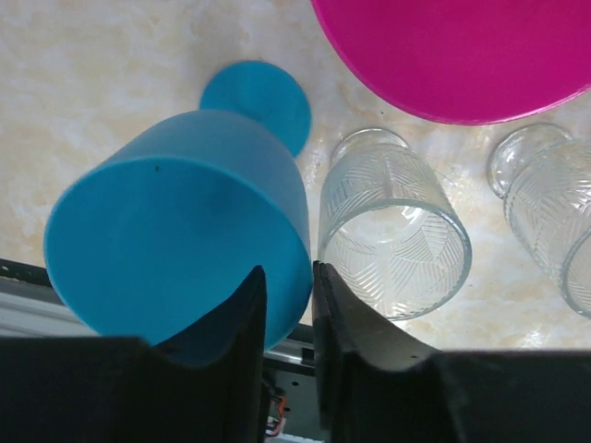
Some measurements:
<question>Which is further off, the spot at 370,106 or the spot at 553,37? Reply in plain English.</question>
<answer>The spot at 370,106, by depth.</answer>
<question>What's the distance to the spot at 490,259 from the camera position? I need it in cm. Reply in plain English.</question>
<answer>30.4 centimetres.</answer>
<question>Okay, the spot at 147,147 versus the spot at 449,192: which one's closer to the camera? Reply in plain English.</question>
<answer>It's the spot at 147,147.</answer>
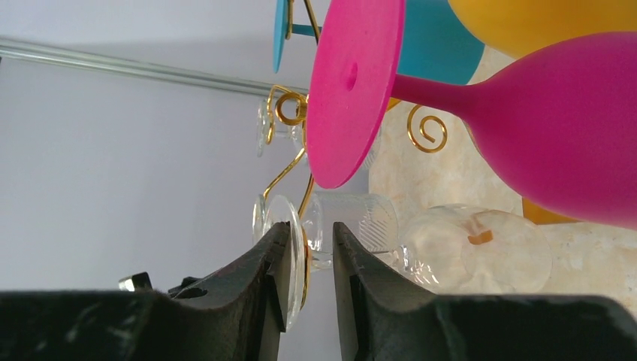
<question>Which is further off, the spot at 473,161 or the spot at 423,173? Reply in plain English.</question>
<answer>The spot at 423,173, by depth.</answer>
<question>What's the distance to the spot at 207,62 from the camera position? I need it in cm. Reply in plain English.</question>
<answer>81.3 centimetres.</answer>
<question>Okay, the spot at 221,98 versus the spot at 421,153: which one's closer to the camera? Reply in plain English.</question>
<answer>It's the spot at 421,153.</answer>
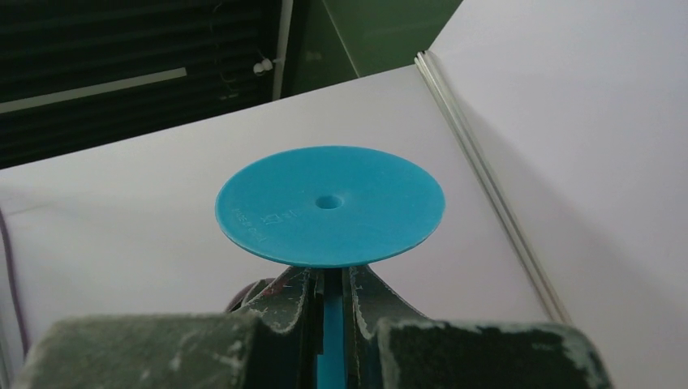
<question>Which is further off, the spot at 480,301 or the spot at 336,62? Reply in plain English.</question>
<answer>The spot at 336,62, by depth.</answer>
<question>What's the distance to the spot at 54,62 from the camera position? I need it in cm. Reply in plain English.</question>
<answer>180.3 centimetres.</answer>
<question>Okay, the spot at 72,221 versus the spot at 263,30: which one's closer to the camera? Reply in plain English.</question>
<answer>It's the spot at 72,221.</answer>
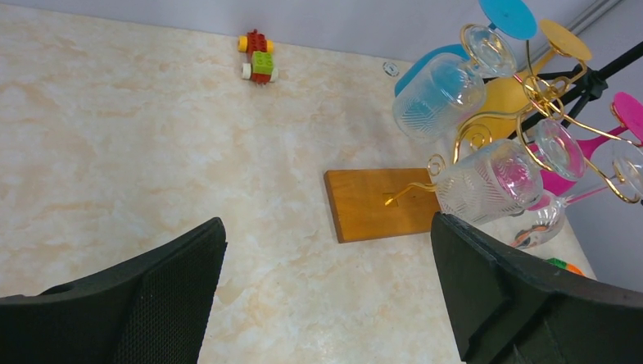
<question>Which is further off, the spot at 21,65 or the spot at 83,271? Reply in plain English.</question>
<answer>The spot at 21,65, by depth.</answer>
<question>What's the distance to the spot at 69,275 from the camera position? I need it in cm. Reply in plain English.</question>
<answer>41.3 centimetres.</answer>
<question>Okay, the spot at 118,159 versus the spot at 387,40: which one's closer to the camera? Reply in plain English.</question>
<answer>It's the spot at 118,159.</answer>
